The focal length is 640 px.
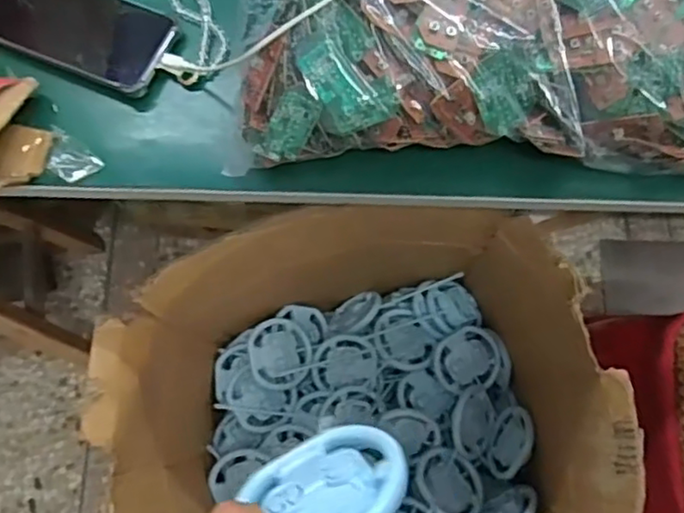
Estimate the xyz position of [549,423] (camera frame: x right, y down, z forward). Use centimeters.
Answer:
(27.7, 22.1, 84.6)

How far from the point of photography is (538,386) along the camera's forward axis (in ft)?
2.869

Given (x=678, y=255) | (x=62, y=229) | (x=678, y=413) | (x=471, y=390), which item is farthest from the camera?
(x=62, y=229)

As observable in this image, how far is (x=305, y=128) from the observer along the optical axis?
47.5 cm

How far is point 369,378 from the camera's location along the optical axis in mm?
1013

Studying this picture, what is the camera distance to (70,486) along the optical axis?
1.209 m

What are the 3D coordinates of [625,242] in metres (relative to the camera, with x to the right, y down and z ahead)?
(0.578, -0.029, 1.265)

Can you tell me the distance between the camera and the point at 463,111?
1.471 feet

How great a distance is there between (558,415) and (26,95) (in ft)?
2.205

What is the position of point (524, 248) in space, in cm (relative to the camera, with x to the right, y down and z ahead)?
(20.4, -0.9, 70.0)

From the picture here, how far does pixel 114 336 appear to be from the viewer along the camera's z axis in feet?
2.210

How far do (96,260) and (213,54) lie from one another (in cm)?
87.7

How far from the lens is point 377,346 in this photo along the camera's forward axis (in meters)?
1.009

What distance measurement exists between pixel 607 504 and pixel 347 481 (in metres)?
0.389

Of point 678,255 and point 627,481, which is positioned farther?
point 678,255

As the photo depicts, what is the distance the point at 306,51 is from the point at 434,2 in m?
0.098

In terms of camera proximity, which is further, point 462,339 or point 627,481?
point 462,339

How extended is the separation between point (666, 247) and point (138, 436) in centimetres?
101.8

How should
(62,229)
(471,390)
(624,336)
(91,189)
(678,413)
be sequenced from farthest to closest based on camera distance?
(62,229) > (471,390) > (624,336) > (678,413) > (91,189)

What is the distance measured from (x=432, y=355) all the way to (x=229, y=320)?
33.4 centimetres

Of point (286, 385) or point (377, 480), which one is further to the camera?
point (286, 385)

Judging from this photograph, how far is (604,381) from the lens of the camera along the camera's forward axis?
63.8 cm

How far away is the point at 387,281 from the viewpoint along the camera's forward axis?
1.128 meters
